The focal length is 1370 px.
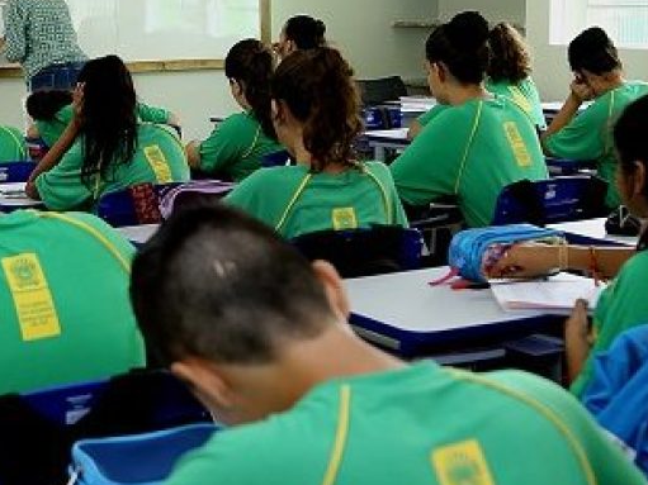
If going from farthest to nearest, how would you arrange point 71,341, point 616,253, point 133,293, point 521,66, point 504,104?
point 521,66
point 504,104
point 616,253
point 71,341
point 133,293

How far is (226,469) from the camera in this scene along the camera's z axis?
1088mm

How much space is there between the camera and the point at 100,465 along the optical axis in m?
1.62

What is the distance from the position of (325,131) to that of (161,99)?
551cm

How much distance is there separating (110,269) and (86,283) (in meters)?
0.05

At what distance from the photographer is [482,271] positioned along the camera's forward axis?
305 cm

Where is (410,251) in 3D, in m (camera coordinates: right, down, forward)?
(0.21, 0.02, 3.39)

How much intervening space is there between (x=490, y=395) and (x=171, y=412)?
31.9 inches

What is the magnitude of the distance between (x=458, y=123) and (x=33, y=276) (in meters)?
2.57

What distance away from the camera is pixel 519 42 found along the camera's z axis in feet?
21.0

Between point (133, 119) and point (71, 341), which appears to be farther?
point (133, 119)

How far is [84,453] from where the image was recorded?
1616mm

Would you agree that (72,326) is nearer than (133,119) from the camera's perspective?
Yes

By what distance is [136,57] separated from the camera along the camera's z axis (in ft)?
28.2

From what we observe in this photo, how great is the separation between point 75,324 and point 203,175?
3494mm

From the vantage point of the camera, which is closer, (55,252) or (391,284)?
(55,252)

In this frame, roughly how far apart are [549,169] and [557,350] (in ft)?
10.5

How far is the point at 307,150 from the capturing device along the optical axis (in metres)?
3.49

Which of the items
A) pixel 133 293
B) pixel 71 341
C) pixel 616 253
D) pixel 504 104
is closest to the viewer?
pixel 133 293

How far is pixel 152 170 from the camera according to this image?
4.73 meters

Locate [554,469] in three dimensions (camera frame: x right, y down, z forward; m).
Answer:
(0.20, 0.20, 1.22)

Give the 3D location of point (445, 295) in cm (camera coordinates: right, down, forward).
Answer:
(26, 12, 301)

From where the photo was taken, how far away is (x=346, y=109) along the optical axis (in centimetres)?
346
